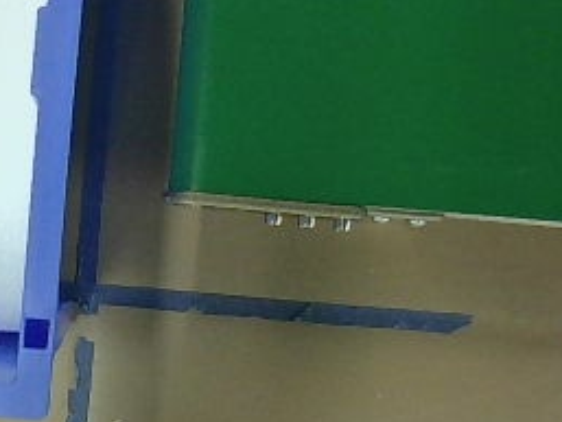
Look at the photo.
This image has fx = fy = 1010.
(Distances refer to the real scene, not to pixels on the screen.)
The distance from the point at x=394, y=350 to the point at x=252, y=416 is 0.07 meters.
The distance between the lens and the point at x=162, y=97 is 0.48 meters.
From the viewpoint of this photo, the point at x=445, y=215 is 0.42 meters away.
